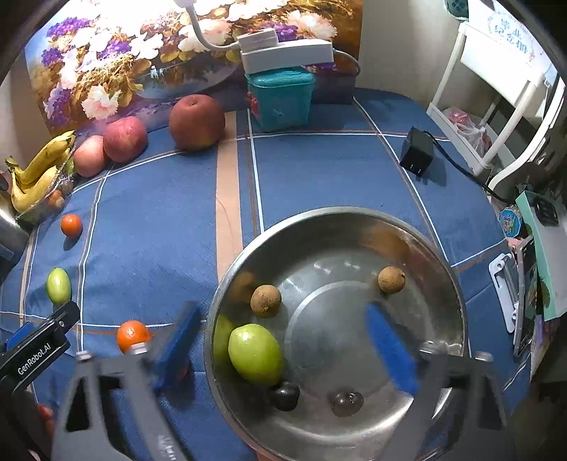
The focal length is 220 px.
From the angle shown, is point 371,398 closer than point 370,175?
Yes

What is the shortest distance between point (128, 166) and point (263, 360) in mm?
317

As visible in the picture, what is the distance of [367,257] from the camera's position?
200 mm

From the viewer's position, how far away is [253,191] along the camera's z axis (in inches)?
8.98

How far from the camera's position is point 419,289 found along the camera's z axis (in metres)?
0.184

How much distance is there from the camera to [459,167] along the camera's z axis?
26.6 cm

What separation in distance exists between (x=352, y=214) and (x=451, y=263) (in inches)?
5.75

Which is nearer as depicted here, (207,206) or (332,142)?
(207,206)

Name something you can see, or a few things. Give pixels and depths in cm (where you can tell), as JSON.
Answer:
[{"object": "white rack", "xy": [496, 92]}, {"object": "black adapter", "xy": [416, 151], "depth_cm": 22.6}, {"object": "steel bowl", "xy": [417, 241], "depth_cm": 17.8}]

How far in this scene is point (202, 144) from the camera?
0.246 meters

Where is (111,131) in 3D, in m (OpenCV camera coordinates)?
(-0.254, -0.167, 0.215)

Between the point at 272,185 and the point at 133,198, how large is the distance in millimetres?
181

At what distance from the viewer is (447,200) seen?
238 mm

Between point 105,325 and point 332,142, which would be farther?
point 332,142

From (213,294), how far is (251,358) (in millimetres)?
72

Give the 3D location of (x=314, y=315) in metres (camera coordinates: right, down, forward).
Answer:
(0.028, 0.063, 0.182)

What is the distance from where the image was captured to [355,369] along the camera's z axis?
0.529ft

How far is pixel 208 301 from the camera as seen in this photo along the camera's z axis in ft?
0.597
